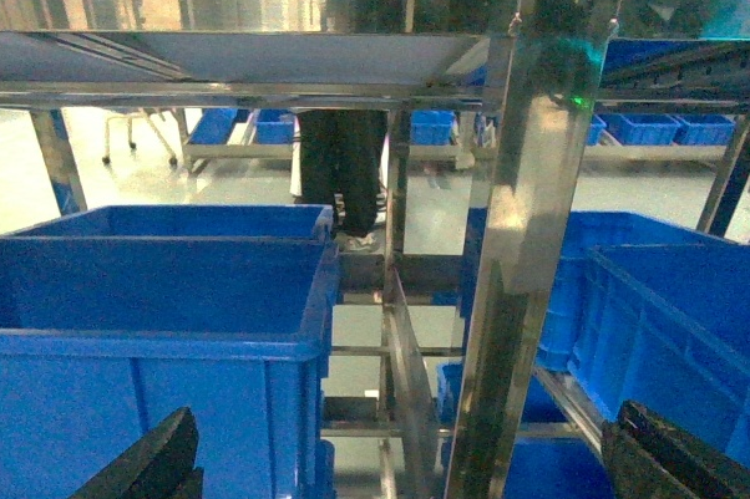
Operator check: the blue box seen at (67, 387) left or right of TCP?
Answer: left
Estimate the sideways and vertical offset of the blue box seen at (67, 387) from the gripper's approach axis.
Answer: left by 230 millimeters / down by 180 millimeters
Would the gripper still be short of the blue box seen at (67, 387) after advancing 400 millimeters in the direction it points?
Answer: no
